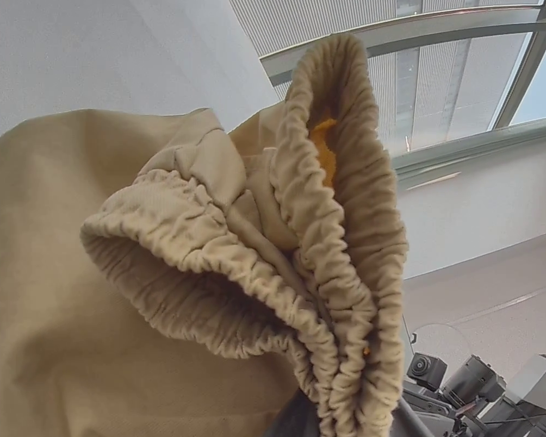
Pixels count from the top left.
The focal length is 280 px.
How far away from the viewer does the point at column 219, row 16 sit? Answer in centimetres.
71.4 centimetres.

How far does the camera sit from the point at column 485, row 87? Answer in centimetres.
145.3 centimetres.

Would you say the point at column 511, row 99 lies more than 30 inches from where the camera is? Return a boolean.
True

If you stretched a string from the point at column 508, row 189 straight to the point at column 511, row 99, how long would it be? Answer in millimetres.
705 millimetres.

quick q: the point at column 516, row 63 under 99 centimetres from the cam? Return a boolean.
False

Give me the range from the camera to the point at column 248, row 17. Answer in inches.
43.4 inches.

